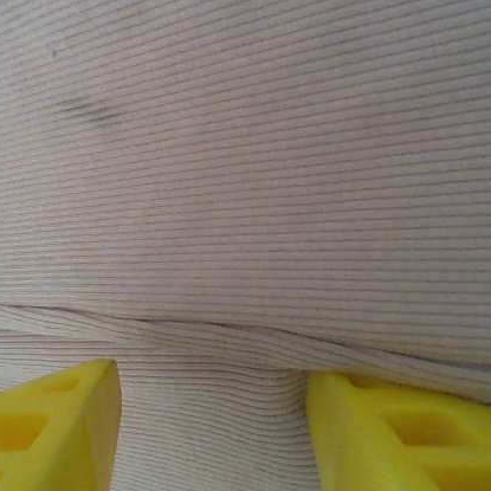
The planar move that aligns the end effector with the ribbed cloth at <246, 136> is 0.6 cm to the right and 4.7 cm up.
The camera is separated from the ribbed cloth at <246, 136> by 8.5 cm.
